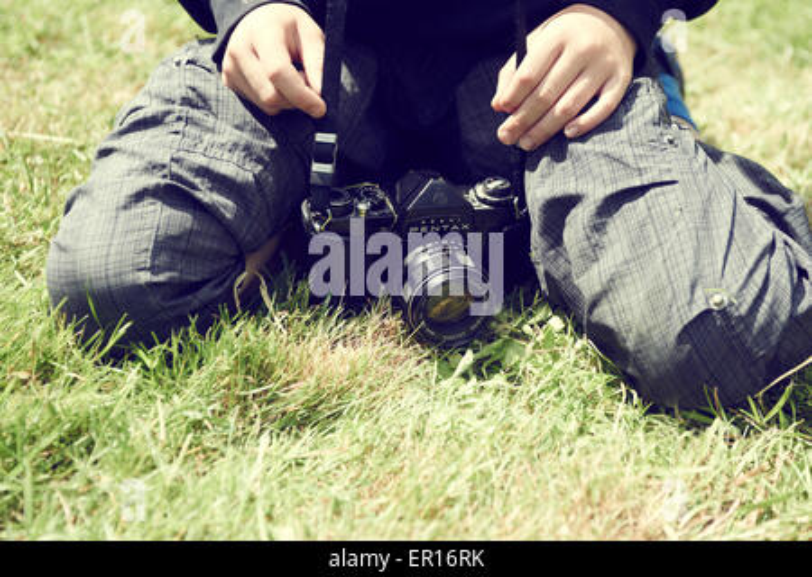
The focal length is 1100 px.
The camera sees the camera lens at <442, 294> at a depth of 656 millimetres.
To fit around the camera lens at <442, 294>, the fingers should spread 63 millimetres.
Measured along its longest side, the vintage film camera at <430, 247> is about 142 millimetres.
The estimated depth of the vintage film camera at <430, 247> from the camera is 665 millimetres.
Measured in 3D, the distance from the vintage film camera at <430, 247> to the camera lens at <442, 294> is 31 millimetres.
